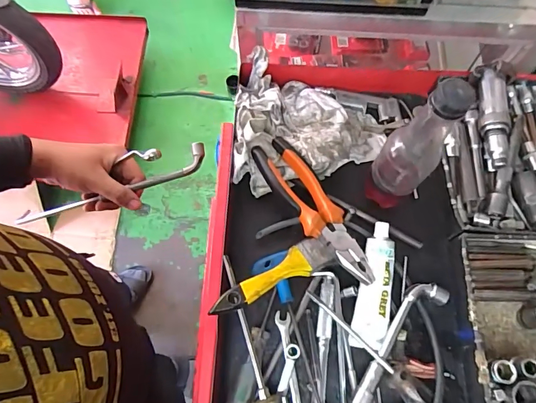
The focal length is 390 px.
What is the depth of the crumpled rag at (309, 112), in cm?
49.6
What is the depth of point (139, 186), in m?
0.489
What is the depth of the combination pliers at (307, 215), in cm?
44.1
